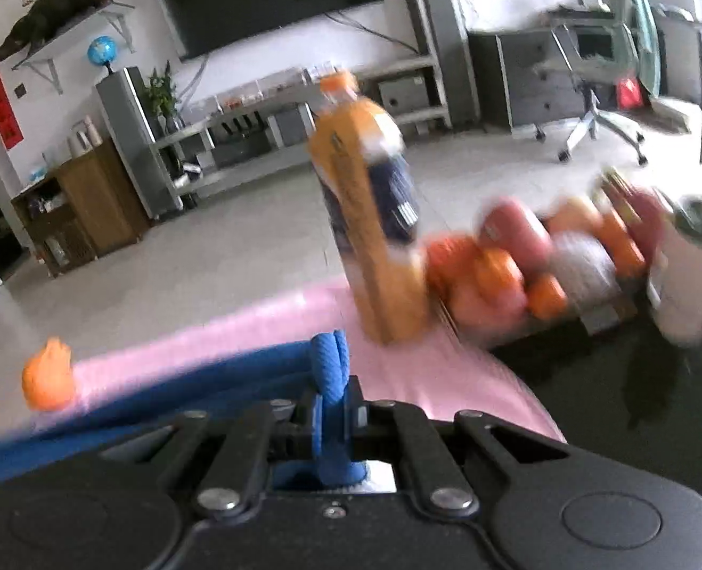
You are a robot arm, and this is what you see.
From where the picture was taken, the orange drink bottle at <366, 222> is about 35.3 cm away.
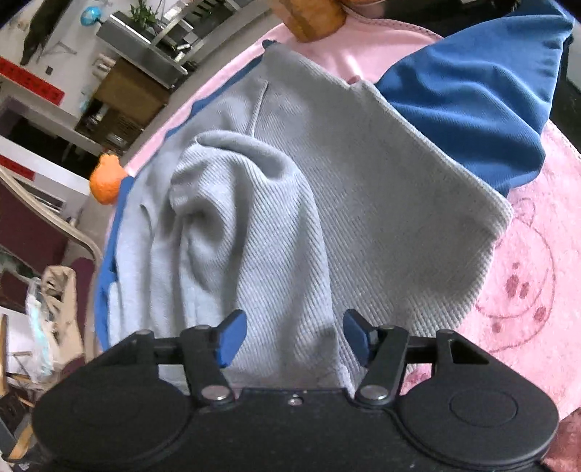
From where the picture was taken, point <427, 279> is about 14.4 cm away.
